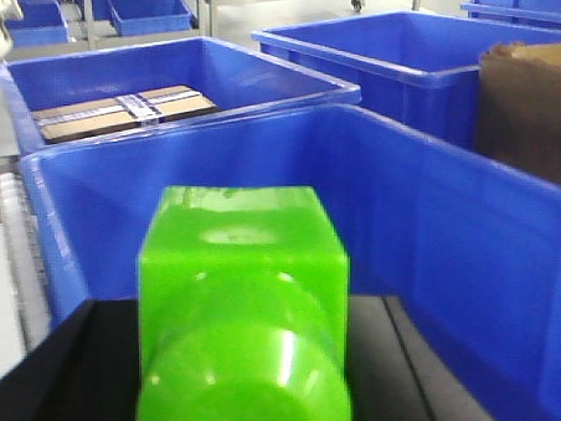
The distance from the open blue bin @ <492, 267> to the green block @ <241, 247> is 42.4 centimeters.
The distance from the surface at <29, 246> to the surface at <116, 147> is 29.8 centimeters.
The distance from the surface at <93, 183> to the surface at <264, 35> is 56.8 centimeters.
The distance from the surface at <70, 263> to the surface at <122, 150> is 20.0 centimeters.
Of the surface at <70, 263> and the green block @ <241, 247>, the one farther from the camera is the surface at <70, 263>.
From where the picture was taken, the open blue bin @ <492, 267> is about 47.9 centimeters away.
